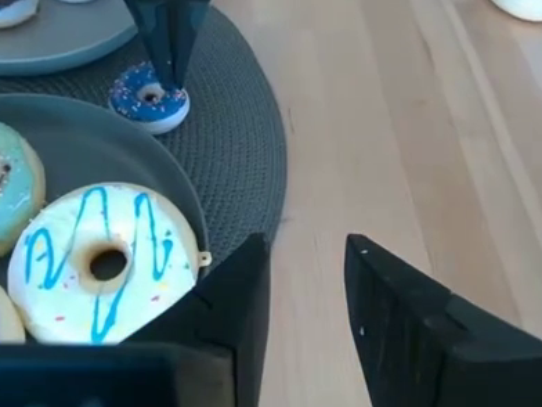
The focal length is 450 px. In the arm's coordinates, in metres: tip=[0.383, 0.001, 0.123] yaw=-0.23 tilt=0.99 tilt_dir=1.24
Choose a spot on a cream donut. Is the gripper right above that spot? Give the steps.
Cream donut: pixel (78, 309)
Going straight down, the gripper lands at: (250, 384)
Gap right in the image ≈ -0.076 m
Gap up in the image ≈ 0.018 m
Image right, in the arm's axes = (cos(yaw), sin(yaw)) = (cos(-0.23), sin(-0.23)) = (0.974, -0.228)
Image up, in the arm's axes = (-sin(yaw), cos(yaw)) = (0.228, 0.974)
Move = gap right * image right + gap up * image up = -0.076 * (0.974, -0.228) + 0.018 * (0.228, 0.974) = (-0.070, 0.035) m
Target = tip + move = (0.383, 0.001) + (-0.070, 0.035) = (0.313, 0.036) m
Distance to move = sqrt((-0.070)^2 + 0.035^2) = 0.078 m
Lined up (within 0.02 m)? 0.078 >= 0.02, so no
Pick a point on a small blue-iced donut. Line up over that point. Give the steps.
Small blue-iced donut: pixel (154, 107)
Going straight down, the gripper lands at: (250, 384)
Gap right in the image ≈ -0.065 m
Gap up in the image ≈ 0.148 m
Image right, in the arm's axes = (cos(yaw), sin(yaw)) = (cos(-0.23), sin(-0.23)) = (0.974, -0.228)
Image up, in the arm's axes = (-sin(yaw), cos(yaw)) = (0.228, 0.974)
Move = gap right * image right + gap up * image up = -0.065 * (0.974, -0.228) + 0.148 * (0.228, 0.974) = (-0.030, 0.159) m
Target = tip + move = (0.383, 0.001) + (-0.030, 0.159) = (0.353, 0.160) m
Distance to move = sqrt((-0.030)^2 + 0.159^2) = 0.162 m
Lined up before the move (within 0.02 m)? 0.162 >= 0.02, so no
